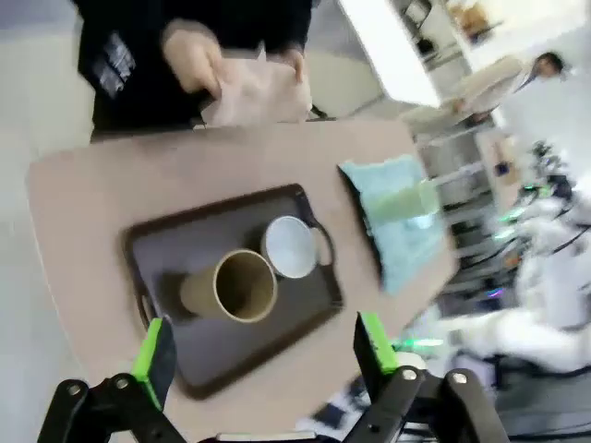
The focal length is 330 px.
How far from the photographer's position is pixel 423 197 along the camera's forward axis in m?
0.765

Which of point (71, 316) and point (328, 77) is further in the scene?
point (328, 77)

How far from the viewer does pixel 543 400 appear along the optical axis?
264.7cm

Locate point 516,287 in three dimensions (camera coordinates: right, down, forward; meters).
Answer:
(1.770, 0.456, 2.156)

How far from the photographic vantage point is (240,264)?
17.39 inches

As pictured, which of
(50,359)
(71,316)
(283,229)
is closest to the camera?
(71,316)

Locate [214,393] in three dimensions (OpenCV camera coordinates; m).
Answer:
(-0.115, 0.257, 0.472)

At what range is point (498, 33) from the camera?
3.063 m

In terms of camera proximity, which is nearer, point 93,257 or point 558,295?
point 93,257

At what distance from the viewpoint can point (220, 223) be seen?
579mm

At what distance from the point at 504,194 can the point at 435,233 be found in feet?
5.458

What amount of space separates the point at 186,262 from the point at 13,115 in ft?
3.931

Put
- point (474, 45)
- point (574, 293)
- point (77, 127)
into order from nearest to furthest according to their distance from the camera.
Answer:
1. point (77, 127)
2. point (574, 293)
3. point (474, 45)

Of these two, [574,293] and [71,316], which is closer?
[71,316]

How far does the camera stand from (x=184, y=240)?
52.9 cm

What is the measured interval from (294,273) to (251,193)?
0.174m

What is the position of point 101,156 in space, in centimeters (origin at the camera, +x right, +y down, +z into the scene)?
(-29.5, -11.4, 46.3)

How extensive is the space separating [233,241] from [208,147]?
181mm

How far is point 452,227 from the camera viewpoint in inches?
104.66

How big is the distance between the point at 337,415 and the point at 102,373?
2.099 feet

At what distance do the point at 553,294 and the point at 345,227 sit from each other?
234.5 centimetres

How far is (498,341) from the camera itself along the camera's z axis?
2.852 ft

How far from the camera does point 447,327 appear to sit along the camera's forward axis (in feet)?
3.409
